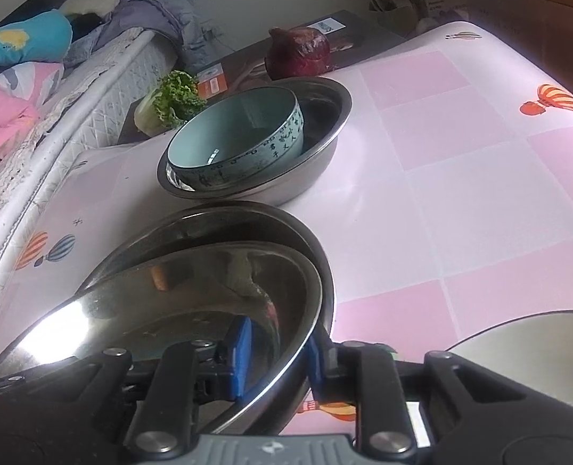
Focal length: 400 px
Question: farther from camera: the point at x=416, y=459 than the point at x=124, y=1?
Answer: no

Question: The point at x=544, y=223 is how far from the point at x=382, y=194? (in millimetres)
Answer: 116mm

Question: how much deeper in the frame is the point at x=382, y=194 than the point at x=544, y=223
(in millimetres)
Answer: 70mm

Question: Quick sanity check: the point at x=113, y=16 more than 540mm out from the camera?
Answer: yes

